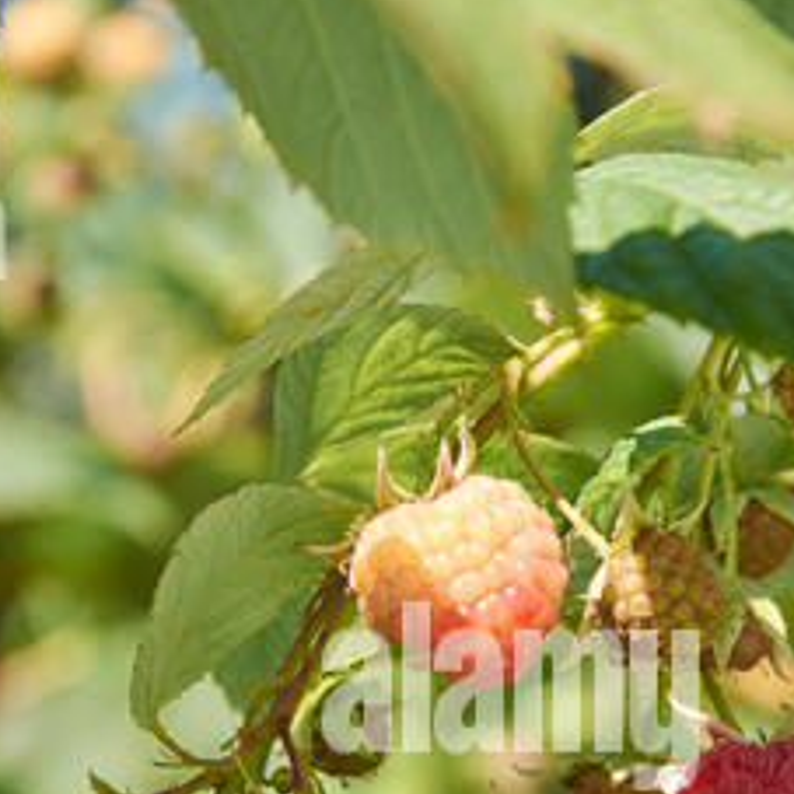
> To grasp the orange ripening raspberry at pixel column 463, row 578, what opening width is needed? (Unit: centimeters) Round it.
2
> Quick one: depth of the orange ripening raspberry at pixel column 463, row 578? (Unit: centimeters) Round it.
27
